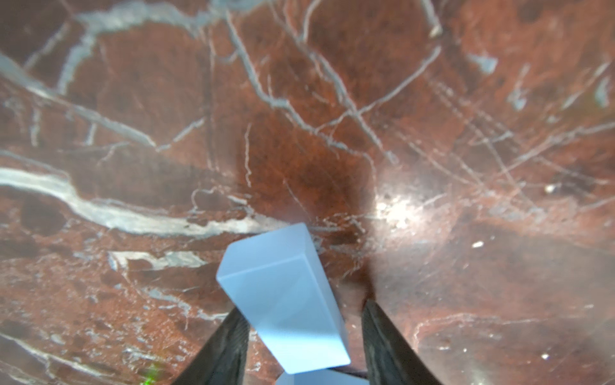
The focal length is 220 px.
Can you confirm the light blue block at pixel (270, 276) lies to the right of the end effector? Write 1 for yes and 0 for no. 0
